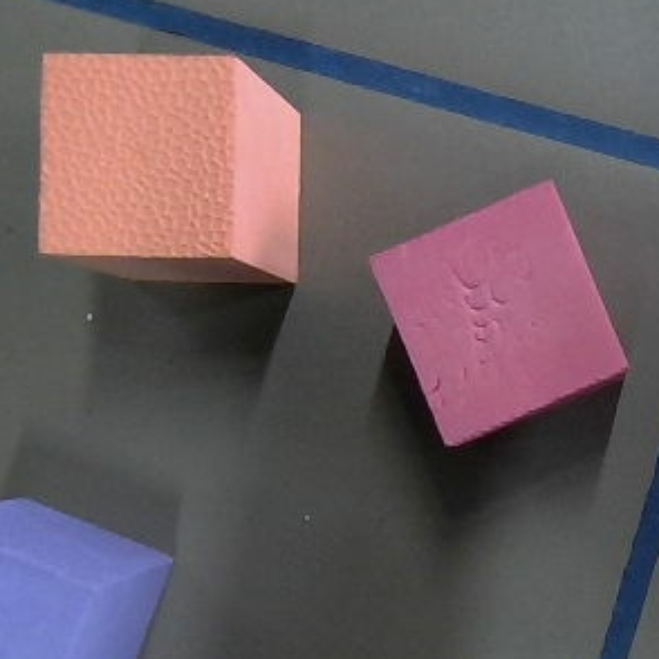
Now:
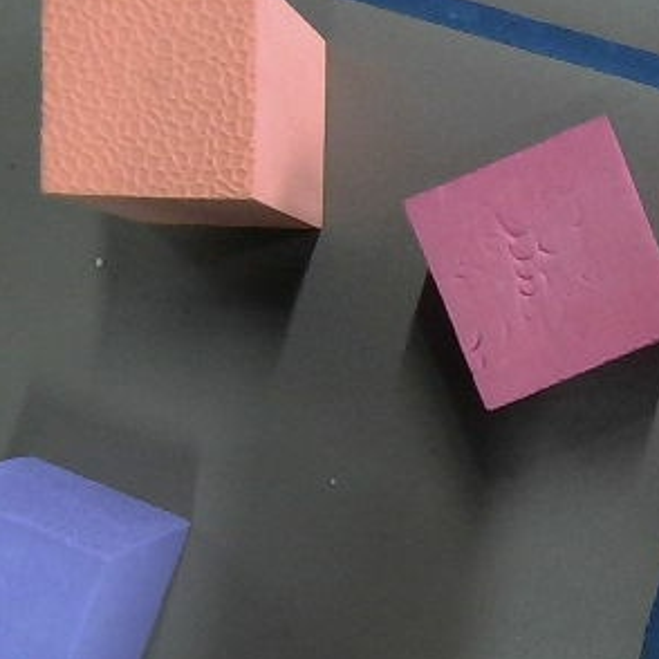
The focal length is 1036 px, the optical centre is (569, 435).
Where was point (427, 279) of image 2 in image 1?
[392, 328]
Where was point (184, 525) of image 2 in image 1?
[167, 561]
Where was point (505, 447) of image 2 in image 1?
[468, 484]
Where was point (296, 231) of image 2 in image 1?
[273, 286]
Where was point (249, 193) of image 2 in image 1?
[229, 252]
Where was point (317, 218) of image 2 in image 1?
[292, 274]
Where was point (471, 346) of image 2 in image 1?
[431, 388]
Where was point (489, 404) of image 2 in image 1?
[448, 442]
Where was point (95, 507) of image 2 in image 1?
[84, 543]
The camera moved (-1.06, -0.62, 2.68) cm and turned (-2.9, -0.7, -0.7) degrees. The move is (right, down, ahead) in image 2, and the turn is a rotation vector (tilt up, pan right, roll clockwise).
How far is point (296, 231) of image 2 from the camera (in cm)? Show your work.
In image 1: (273, 286)
Lens distortion: small
With the camera's turn undone = (273, 286) rotated by (2.9, 0.7, 0.7) degrees = (286, 229)
Disparity in x = 286 − 296 = -10 px
Pixels from centre = 286 − 569 = -283 px
Depth = (focal length × move right − pixels from centre × move ahead) ÷ disparity = (1036 × (-1.06) − (-283) × 2.68) ÷ (-10) = (-1098.16 − (-758.44)) ÷ (-10) = -339.72 ÷ (-10) = 34.0 cm
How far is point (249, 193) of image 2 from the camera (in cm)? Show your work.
In image 1: (229, 252)
Lens distortion: small
With the camera's turn undone = (229, 252) rotated by (2.9, 0.7, 0.7) degrees = (242, 194)
Disparity in x = 242 − 249 = -7 px, too small to triangulate
Depth ≈ 28.1 cm
